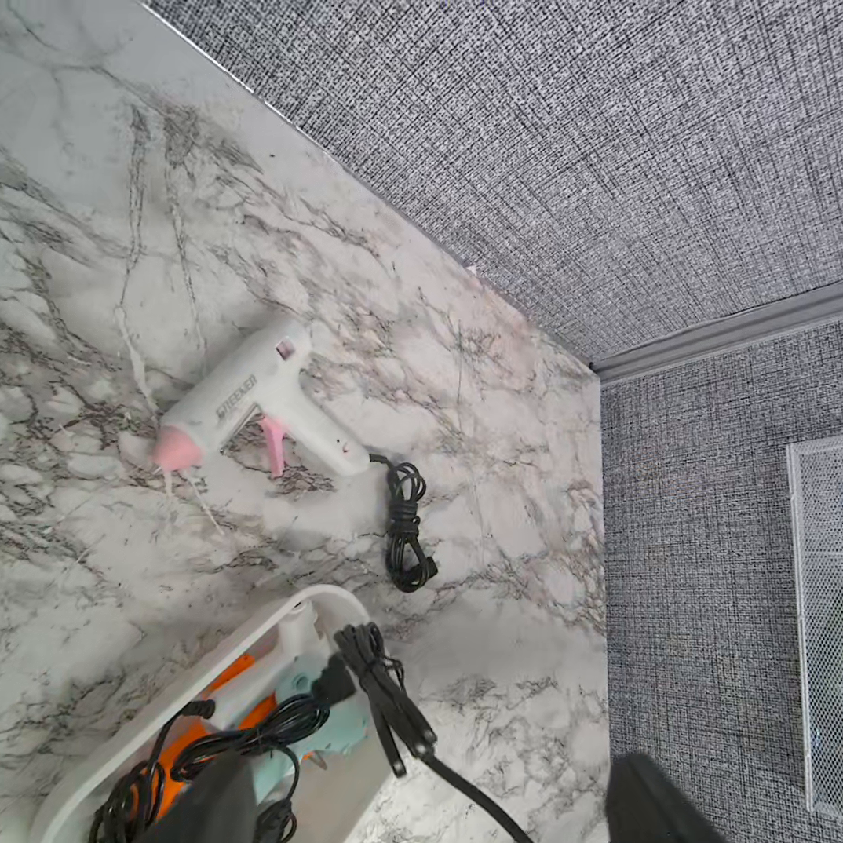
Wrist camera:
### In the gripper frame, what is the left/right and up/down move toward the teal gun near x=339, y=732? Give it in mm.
61 left; 246 down

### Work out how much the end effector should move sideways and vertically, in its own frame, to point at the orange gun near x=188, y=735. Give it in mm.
144 left; 190 down

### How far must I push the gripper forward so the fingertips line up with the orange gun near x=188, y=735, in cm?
16.0

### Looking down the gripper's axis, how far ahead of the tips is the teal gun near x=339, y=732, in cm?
20.8

